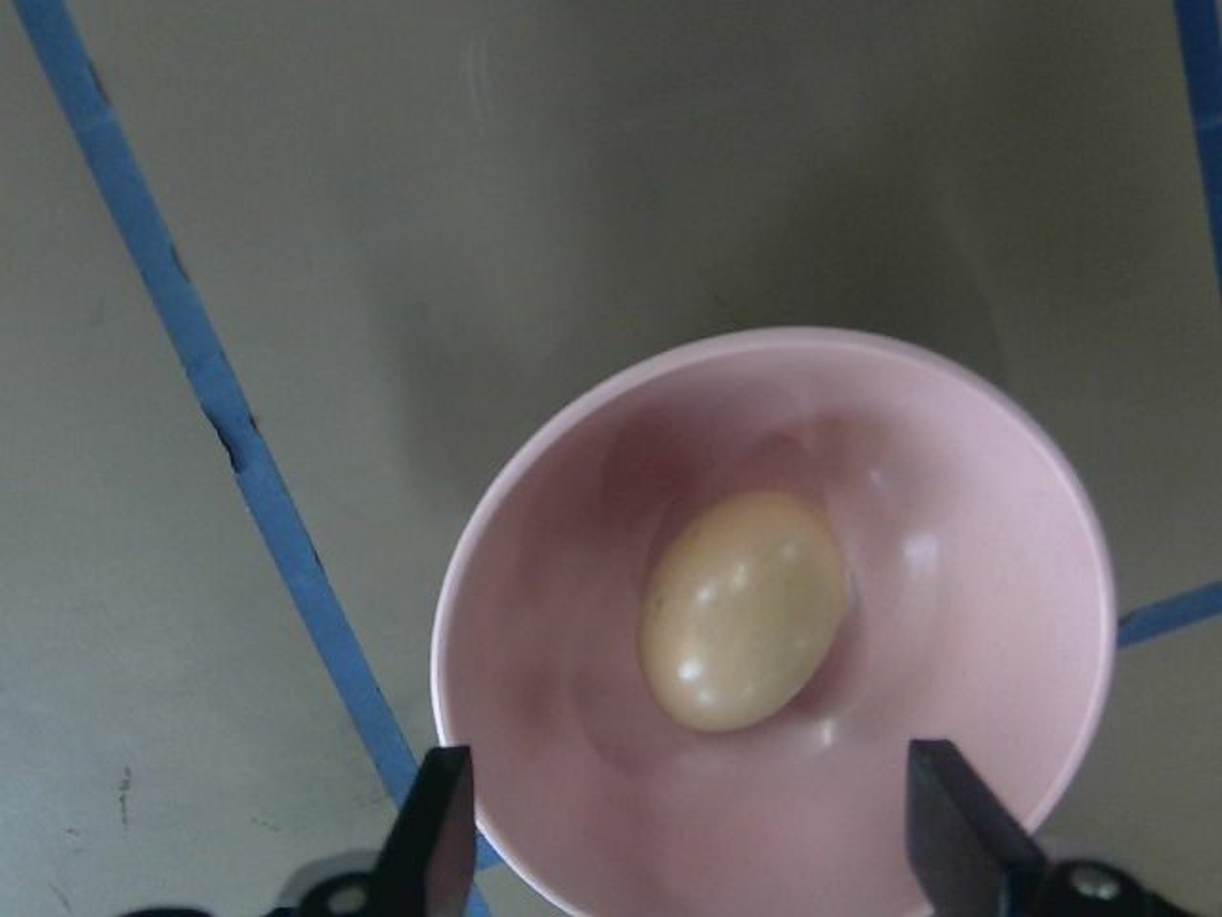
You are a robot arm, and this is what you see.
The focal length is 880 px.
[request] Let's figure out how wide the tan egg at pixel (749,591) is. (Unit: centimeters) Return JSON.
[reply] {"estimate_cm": 4.3}
